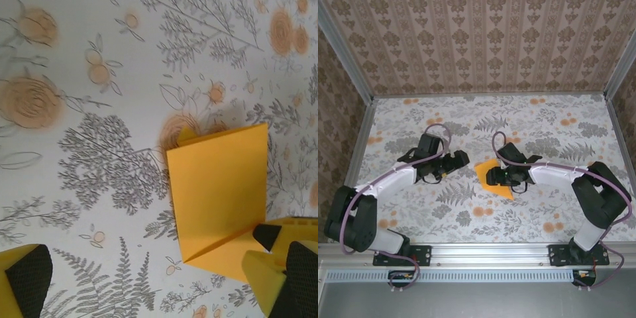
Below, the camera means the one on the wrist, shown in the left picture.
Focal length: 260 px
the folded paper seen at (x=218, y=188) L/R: right
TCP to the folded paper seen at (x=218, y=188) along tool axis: 4.4 inches
